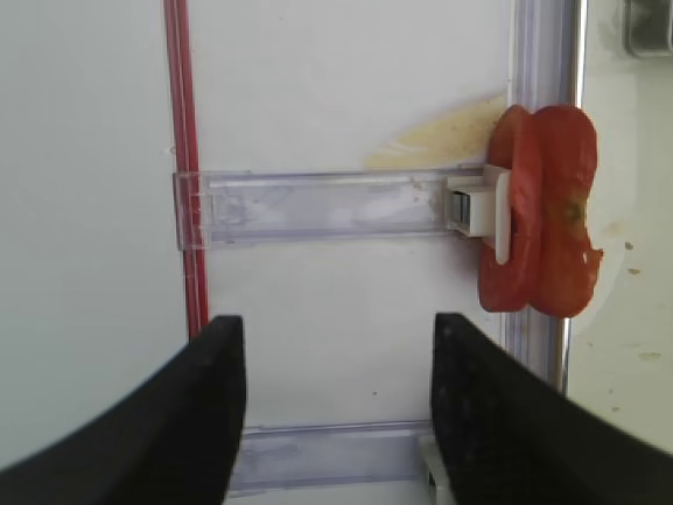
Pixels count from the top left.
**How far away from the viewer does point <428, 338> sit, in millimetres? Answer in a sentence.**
The depth is 307 millimeters.

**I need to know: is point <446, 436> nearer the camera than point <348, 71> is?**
yep

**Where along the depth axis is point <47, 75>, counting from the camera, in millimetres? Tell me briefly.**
Close to 269 millimeters.

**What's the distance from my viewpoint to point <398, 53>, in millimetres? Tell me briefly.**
Estimated at 272 millimeters.

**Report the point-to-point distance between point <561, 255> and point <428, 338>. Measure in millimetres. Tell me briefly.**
Somewhere around 91 millimeters.

